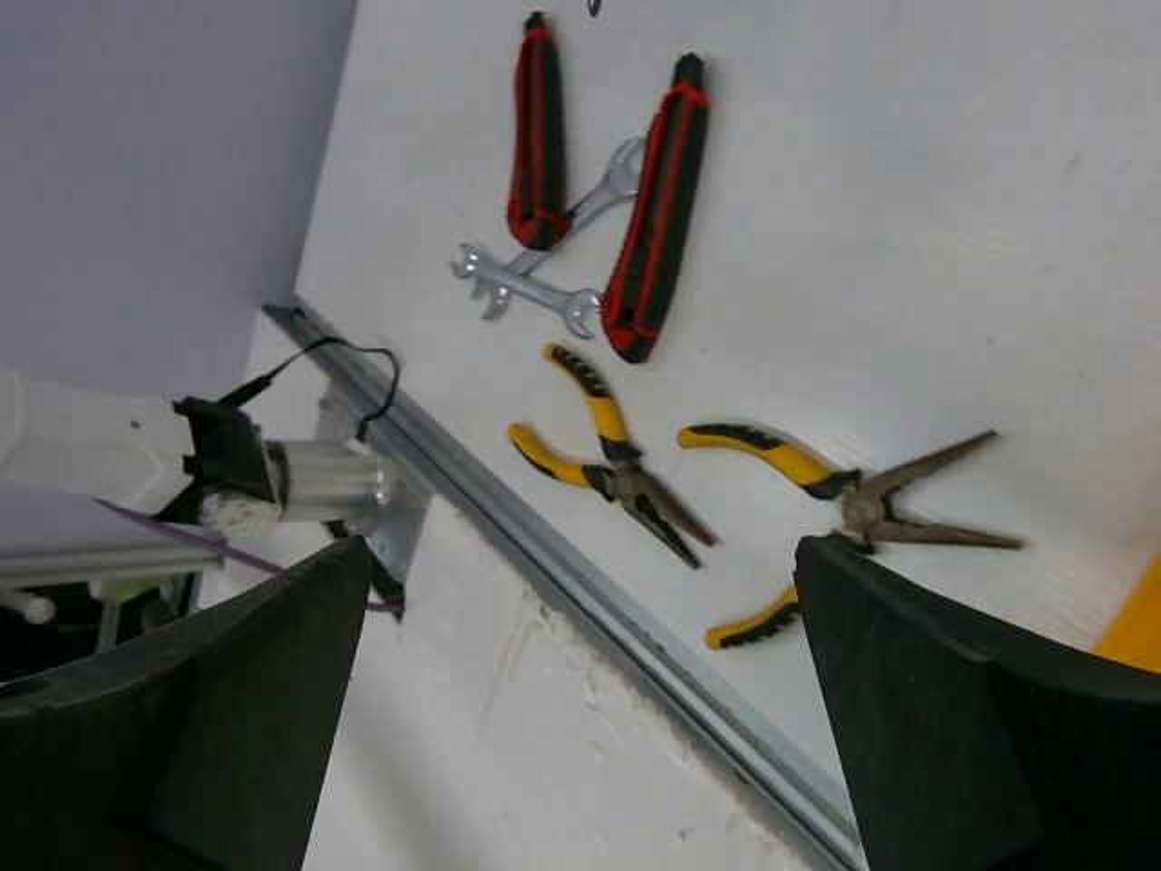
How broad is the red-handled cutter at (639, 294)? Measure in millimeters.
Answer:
30 millimeters
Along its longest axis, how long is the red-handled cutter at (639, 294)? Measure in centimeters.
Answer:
15.5 centimeters
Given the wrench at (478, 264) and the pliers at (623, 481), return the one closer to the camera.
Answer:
the pliers
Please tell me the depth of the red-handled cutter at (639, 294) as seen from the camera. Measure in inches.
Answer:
15.0 inches
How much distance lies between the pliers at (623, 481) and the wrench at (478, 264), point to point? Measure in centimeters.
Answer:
20.7 centimeters
